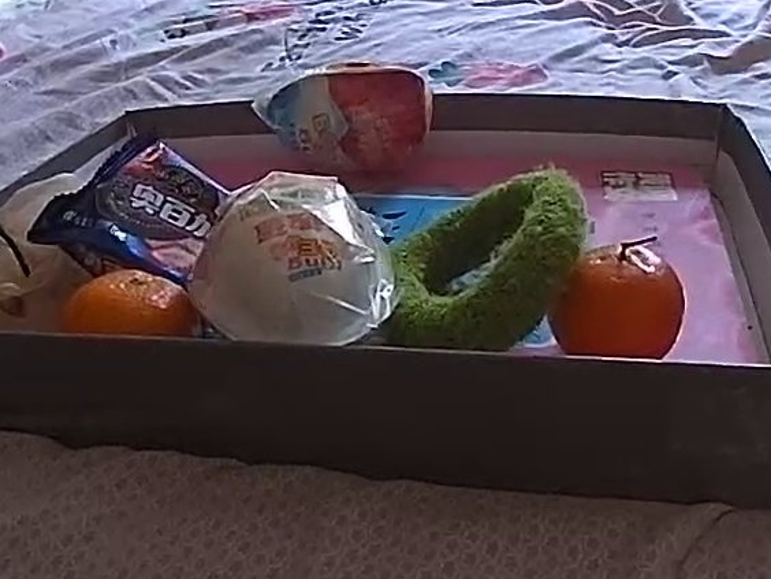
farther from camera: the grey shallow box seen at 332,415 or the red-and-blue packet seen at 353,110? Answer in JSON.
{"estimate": "red-and-blue packet"}
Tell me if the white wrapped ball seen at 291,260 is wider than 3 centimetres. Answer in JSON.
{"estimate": true}
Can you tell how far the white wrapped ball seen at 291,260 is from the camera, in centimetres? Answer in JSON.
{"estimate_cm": 20.1}
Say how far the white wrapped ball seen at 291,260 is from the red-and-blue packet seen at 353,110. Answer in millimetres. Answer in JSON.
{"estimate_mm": 158}
